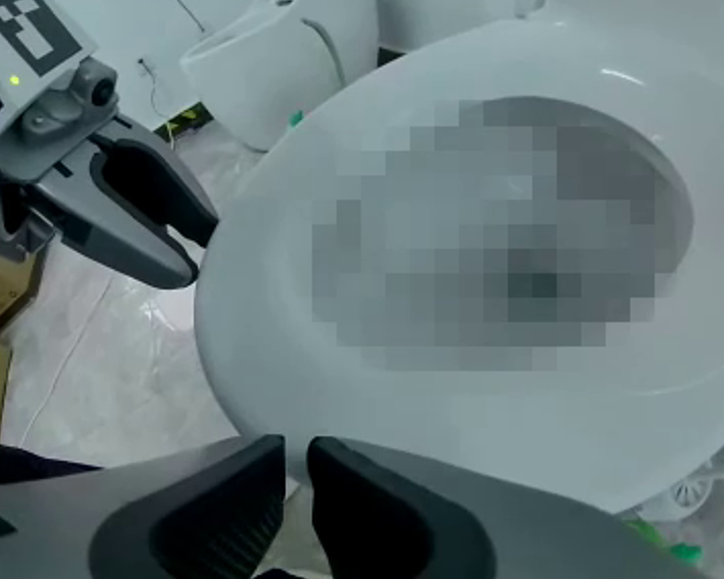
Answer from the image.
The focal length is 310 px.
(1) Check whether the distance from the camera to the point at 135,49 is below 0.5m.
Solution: no
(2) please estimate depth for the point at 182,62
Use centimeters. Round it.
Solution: 71cm
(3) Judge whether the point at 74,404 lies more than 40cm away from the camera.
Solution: yes
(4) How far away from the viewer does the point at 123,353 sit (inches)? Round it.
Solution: 28in
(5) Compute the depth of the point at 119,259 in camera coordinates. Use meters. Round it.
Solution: 0.14m
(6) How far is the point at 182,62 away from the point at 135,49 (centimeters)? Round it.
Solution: 77cm
